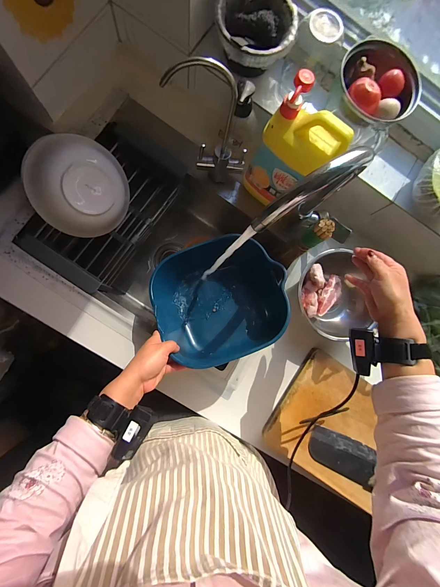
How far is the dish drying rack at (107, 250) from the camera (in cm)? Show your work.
Opposite edges: (146, 155), (54, 272)
True span ~ 36.6 cm
Span in pixels = sqrt((146 - 54)**2 + (272 - 155)**2) = 149 px
Focal length ~ 250 px
Depth = focal length * true span / span in pixels = 250 * 36.6 / 149 = 61.4 cm
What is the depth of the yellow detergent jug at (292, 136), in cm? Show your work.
Opposite edges: (245, 189), (343, 121)
True span ~ 22.9 cm
Span in pixels = sqrt((343 - 245)**2 + (189 - 121)**2) = 119 px
Depth = focal length * true span / span in pixels = 250 * 22.9 / 119 = 48.1 cm
